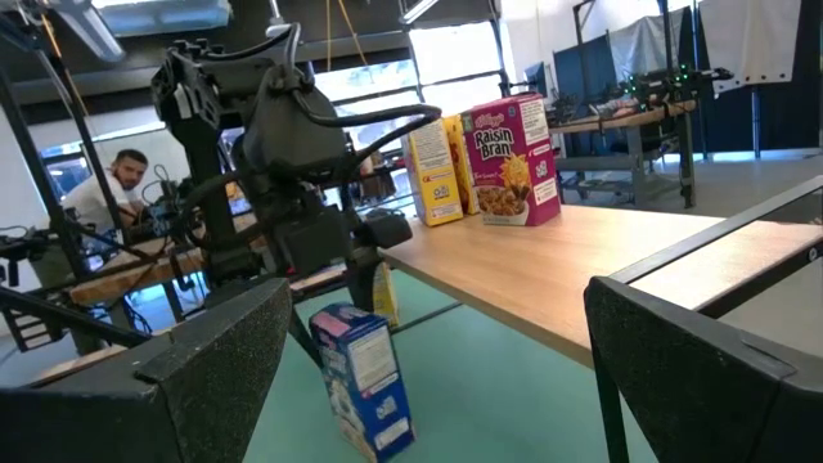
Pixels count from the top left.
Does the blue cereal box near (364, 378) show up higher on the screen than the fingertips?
No.

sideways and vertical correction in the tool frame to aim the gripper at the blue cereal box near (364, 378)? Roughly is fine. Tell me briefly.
Move 5 cm to the left and 18 cm down.

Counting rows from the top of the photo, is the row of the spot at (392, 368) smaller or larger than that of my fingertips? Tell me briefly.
The row number is larger for the spot at (392, 368).

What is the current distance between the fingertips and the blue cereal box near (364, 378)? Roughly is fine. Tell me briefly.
Looks like 27 cm.

